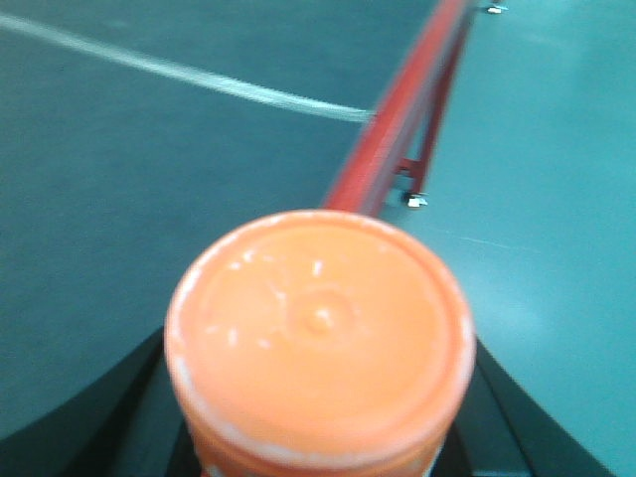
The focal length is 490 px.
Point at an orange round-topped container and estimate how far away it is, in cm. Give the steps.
Pixel: (321, 335)
Endpoints: (165, 343), (474, 343)
Apparent size = 474 − 165 = 309 px
True size ≈ 5.1 cm
Depth = focal length × true size ÷ apparent size = 490 × 5.1 ÷ 309 = 8.1 cm
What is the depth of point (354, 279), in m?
0.091
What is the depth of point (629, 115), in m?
1.951
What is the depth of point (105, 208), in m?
0.473
